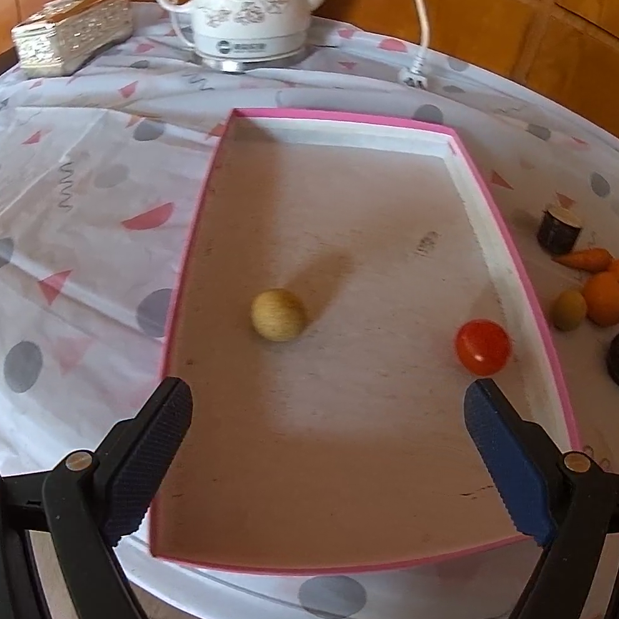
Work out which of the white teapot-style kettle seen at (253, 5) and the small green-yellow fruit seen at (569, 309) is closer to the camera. The small green-yellow fruit.
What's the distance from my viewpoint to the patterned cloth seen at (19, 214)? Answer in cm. Maybe 23 cm.
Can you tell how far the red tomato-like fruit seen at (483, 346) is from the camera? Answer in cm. Approximately 18 cm.
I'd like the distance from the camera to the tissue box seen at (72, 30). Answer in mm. Looks like 364 mm.
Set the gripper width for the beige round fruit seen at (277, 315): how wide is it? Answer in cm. roughly 3 cm
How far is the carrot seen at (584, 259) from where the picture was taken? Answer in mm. Maybe 264 mm.
